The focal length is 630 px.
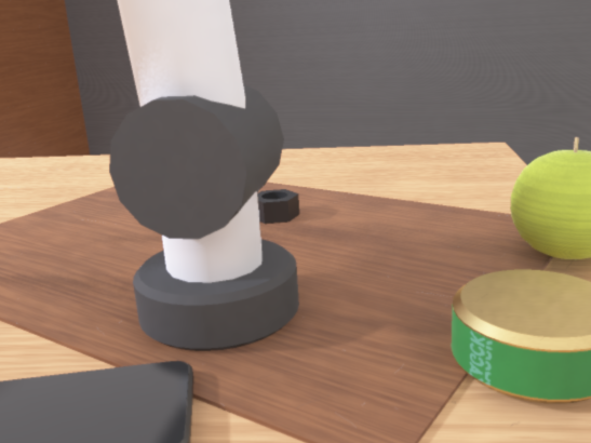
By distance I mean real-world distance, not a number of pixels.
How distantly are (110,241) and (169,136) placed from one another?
24.6 cm

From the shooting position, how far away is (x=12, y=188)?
749mm

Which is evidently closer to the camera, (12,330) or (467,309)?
(467,309)

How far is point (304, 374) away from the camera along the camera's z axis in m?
0.330

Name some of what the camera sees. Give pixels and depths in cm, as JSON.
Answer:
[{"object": "can", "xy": [540, 335], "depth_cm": 28.5}, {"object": "nut", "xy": [278, 206], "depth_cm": 55.9}]

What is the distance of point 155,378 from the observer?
12.58 inches

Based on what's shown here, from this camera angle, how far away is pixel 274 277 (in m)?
0.365

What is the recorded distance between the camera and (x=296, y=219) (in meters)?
0.570

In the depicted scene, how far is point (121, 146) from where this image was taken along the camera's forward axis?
0.332 m

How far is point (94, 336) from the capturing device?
38.3 centimetres

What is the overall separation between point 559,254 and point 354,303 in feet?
0.495

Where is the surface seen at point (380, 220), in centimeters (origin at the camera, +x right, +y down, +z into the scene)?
(7.5, 0.0, 55.3)

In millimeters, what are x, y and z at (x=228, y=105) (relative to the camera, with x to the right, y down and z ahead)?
(-36, -63, 339)

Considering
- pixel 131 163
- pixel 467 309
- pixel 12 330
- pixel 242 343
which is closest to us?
pixel 467 309

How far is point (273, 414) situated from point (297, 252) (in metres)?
0.207

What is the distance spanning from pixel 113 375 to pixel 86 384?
1.4cm

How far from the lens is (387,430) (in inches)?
11.13

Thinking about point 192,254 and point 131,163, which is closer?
point 131,163
